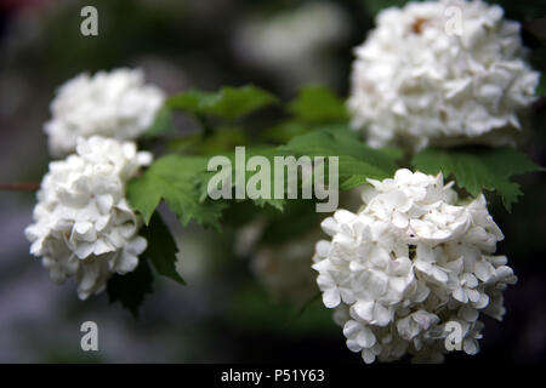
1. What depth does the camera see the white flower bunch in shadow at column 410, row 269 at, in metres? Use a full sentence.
From the viewpoint of this photo, the white flower bunch in shadow at column 410, row 269 is 0.293 metres away.
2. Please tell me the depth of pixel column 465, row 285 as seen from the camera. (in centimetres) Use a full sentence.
In this image, the depth of pixel column 465, row 285 is roughly 30.1 centimetres.
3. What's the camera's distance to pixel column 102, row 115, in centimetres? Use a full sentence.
The z-distance from the camera to pixel column 102, row 115 is 40.4 centimetres.
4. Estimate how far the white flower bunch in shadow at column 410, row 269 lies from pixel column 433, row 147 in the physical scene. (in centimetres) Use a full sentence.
Measured point to point, pixel column 433, row 147 and the white flower bunch in shadow at column 410, row 269 are 8.8 centimetres apart.
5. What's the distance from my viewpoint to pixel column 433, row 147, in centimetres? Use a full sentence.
In this image, the depth of pixel column 433, row 147 is roughly 36.4 centimetres.
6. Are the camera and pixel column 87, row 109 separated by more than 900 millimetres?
nope
